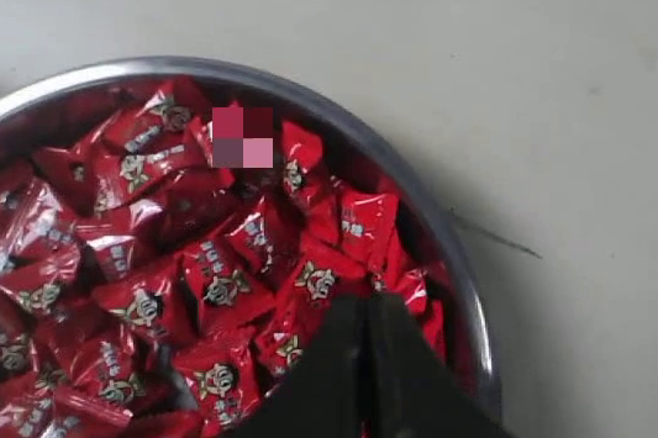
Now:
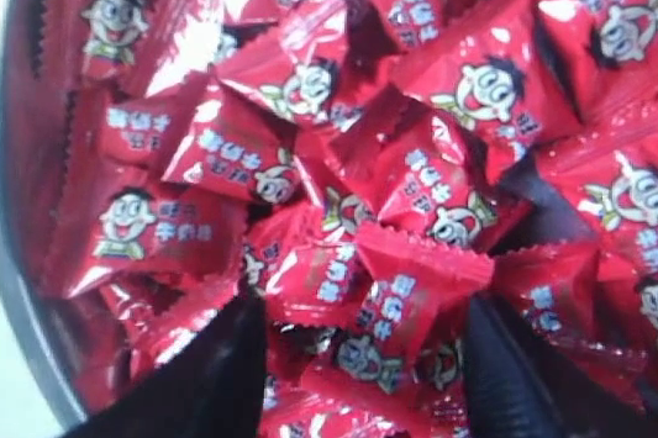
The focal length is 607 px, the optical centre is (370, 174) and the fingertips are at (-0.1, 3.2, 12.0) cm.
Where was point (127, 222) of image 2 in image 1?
out of view
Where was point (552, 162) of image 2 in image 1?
[178, 357]
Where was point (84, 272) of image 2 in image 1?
out of view
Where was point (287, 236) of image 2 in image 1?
[10, 392]
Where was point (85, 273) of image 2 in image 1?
out of view
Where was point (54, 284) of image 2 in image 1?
out of view
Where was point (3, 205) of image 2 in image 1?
out of view
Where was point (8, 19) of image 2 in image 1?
out of view
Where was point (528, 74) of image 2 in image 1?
[167, 304]
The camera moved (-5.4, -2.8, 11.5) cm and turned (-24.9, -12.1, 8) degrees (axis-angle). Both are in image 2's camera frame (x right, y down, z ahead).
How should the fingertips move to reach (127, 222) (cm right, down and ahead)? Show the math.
In image 1: out of view, so can't triangulate
Estimated depth ≈ 13.5 cm
Right of the camera = (x - centre x) * depth / focal length = (127 - 370) * 13.5 / 607 = -5.4 cm
Down from the camera = (y - centre y) * depth / focal length = (222 - 174) * 13.5 / 607 = 1.1 cm
From the fingertips = (right, down, depth) - fingertips = (-5.4, 1.1, 13.5) - (-0.1, 3.2, 12.0) = (-5.3, -2.1, 1.5) cm
Between the fingers? no
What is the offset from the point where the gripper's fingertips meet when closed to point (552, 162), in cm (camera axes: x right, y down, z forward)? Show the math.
In image 1: (178, 357)
Lens distortion: small
With the camera's turn undone = (178, 357) rotated by (24.9, 12.1, -8) degrees = (325, 100)
Shift in x = 325 - 552 = -227 px
Pixels from centre = 325 - 370 = -45 px
Depth = (focal length * move right - pixels from centre * move ahead) / shift = (607 * (-5.4) - (-45) * 11.5) / (-227) = (-3277.8 - (-517.5)) / (-227) = -2760.3 / (-227) = 12.2 cm
Right of the camera = (x - centre x) * depth / focal length = (552 - 370) * 12.2 / 607 = 3.7 cm
Down from the camera = (y - centre y) * depth / focal length = (162 - 174) * 12.2 / 607 = -0.2 cm
From the fingertips = (right, down, depth) - fingertips = (3.7, -0.2, 12.2) - (-0.1, 3.2, 12.0) = (3.8, -3.4, 0.2) cm
Between the fingers? no
